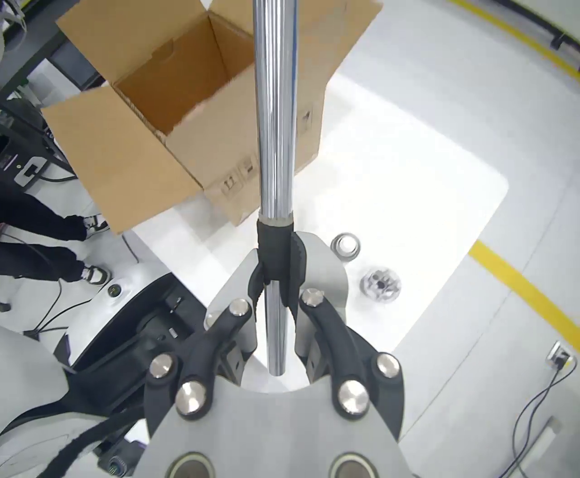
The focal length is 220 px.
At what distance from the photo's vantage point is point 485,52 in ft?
4.312

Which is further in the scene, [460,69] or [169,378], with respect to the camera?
[460,69]

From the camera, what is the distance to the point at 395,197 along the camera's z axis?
0.435m

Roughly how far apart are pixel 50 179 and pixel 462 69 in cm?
275.4

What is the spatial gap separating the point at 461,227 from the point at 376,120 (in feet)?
0.956

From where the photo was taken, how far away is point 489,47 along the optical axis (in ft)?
4.343

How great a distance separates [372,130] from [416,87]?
1.236 metres

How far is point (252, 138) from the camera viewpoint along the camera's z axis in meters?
0.281

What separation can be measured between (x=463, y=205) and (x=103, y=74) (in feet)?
2.368

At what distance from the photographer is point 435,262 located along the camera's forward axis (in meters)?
0.397

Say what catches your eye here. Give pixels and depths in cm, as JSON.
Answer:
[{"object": "metal rod", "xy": [273, 113], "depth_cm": 8.2}, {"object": "small metal cup", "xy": [345, 247], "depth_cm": 32.1}, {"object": "round flanged fitting", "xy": [381, 285], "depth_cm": 34.8}]

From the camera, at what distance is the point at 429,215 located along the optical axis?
419 mm

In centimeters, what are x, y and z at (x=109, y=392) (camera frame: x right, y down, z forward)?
(-50.8, 45.4, 60.5)

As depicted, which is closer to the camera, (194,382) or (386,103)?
(194,382)

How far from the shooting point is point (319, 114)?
36.3 cm

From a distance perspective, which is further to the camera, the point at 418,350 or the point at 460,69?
the point at 460,69

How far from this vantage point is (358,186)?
44.9cm

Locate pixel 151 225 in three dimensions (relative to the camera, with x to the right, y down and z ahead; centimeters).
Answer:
(-28.9, -2.4, 47.2)
